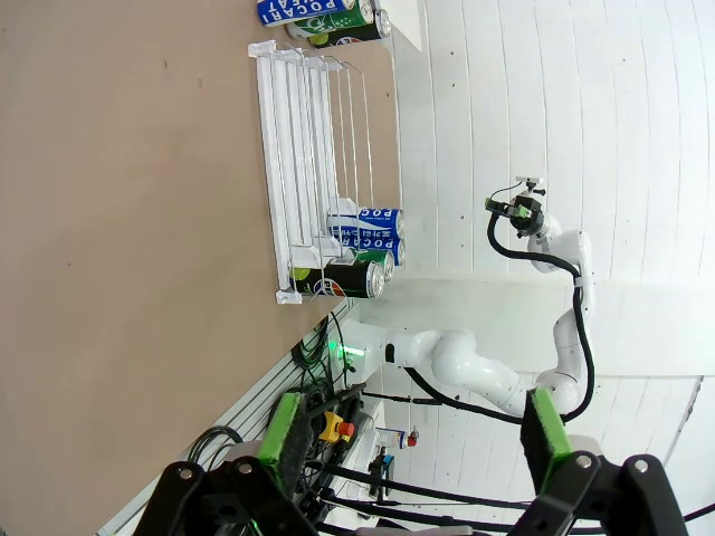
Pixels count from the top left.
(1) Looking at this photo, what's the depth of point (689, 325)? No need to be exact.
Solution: ~1673 millimeters
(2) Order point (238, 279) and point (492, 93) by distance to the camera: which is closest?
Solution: Point (238, 279)
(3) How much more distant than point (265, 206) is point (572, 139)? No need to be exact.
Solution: ~1141 millimeters
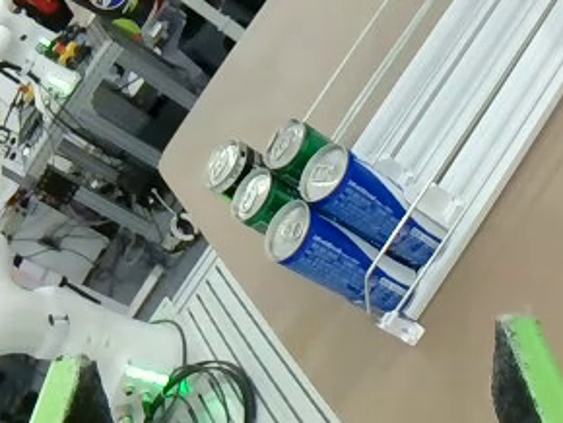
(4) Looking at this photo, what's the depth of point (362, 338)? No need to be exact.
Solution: ~641 millimeters
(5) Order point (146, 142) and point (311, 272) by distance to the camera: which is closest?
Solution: Point (311, 272)
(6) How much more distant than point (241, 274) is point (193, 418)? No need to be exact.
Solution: ~187 millimeters
